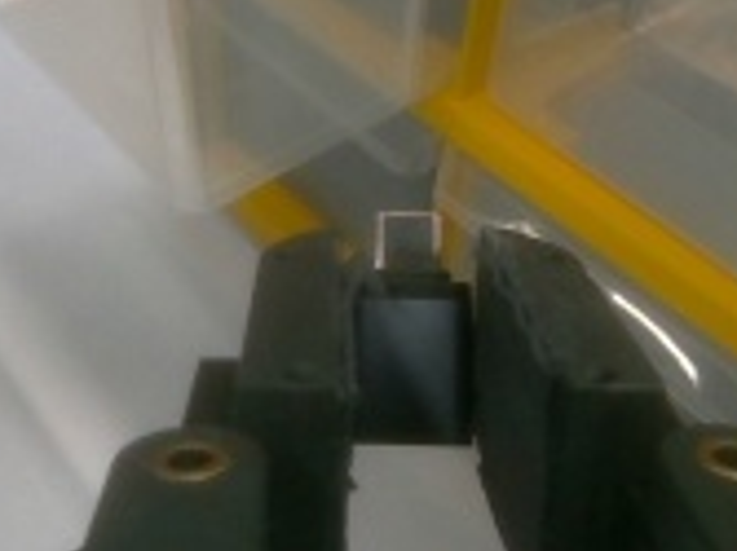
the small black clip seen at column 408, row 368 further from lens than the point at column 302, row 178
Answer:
nope
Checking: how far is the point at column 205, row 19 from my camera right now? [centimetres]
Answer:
18.2
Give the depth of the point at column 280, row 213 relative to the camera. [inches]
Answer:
14.2
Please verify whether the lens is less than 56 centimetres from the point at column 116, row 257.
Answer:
yep
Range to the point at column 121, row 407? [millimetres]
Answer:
323
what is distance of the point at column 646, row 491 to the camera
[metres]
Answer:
0.073
